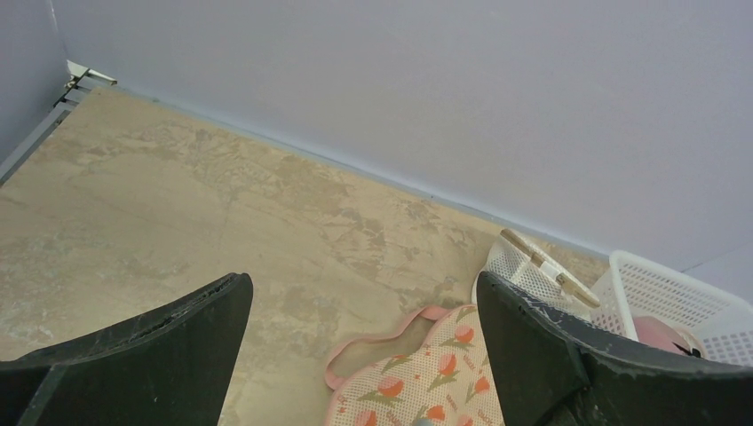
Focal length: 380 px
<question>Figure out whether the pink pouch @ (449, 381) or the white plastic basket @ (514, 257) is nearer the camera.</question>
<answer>The pink pouch</answer>
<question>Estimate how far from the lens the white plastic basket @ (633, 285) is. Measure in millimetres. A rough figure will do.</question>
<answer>648 mm</answer>
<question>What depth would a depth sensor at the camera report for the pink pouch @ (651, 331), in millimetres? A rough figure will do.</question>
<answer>590 mm</answer>
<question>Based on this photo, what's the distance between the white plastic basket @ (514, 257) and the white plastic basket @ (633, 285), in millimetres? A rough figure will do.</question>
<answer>292 mm</answer>
